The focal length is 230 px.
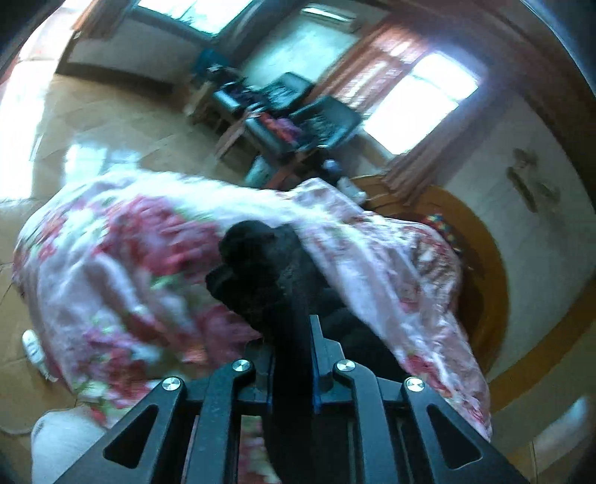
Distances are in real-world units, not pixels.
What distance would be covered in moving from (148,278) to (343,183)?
1.810 m

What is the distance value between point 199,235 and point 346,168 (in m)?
1.963

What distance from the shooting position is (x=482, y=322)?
1.440 metres

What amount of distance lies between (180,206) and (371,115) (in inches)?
85.48

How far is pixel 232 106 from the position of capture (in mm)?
1571

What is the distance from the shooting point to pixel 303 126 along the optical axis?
1859mm

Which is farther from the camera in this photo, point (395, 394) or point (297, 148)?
point (297, 148)

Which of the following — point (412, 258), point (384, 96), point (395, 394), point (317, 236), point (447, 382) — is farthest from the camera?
point (384, 96)

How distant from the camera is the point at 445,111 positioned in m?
1.354

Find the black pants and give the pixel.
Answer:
[260,268]

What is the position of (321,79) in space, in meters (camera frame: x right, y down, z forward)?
(0.290, -1.856, 1.797)

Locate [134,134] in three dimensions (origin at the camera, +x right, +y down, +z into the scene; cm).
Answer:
(-112.1, -88.8, 115.3)

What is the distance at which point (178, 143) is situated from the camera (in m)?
1.474

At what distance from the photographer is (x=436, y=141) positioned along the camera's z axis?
4.562ft

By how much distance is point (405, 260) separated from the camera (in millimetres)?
688

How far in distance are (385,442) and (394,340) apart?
16.79 inches

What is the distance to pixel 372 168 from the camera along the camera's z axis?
179.9 cm

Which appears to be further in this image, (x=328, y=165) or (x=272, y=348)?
(x=328, y=165)
